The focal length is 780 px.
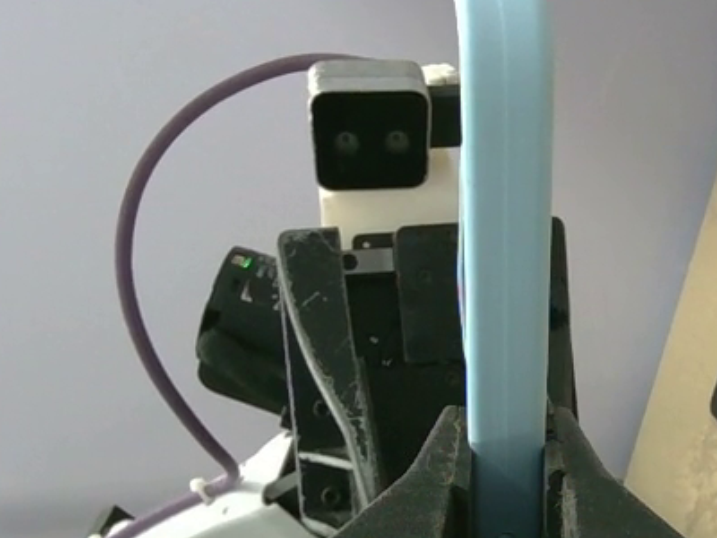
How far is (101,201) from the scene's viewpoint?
2.584 ft

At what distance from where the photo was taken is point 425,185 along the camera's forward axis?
30.1cm

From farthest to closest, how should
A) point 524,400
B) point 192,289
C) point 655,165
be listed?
point 192,289, point 655,165, point 524,400

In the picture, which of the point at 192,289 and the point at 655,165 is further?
the point at 192,289

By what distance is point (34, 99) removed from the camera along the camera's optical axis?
78.5cm

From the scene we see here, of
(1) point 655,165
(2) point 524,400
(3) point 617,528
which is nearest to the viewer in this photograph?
(3) point 617,528

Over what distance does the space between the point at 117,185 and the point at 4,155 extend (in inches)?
3.97

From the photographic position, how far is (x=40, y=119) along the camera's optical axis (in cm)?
78.6

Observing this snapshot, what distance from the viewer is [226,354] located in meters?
0.36

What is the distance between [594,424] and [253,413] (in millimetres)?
335

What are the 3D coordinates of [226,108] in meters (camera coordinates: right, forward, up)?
(-0.114, 0.762, 0.143)

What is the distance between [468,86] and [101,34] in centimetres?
74.2

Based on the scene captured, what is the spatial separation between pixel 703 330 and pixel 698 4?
31.8cm

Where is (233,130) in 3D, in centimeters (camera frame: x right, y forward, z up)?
(-10.8, 76.3, 12.5)

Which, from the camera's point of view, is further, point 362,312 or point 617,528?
point 362,312

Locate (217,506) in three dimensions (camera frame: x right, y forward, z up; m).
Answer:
(-0.076, 0.444, -0.132)

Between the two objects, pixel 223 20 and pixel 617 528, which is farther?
pixel 223 20

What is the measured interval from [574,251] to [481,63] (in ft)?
2.23

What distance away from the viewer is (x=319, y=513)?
0.884ft

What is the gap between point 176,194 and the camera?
773 mm

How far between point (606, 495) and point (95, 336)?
0.76 meters

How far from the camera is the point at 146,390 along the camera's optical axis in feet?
2.62

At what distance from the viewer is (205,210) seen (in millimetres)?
771
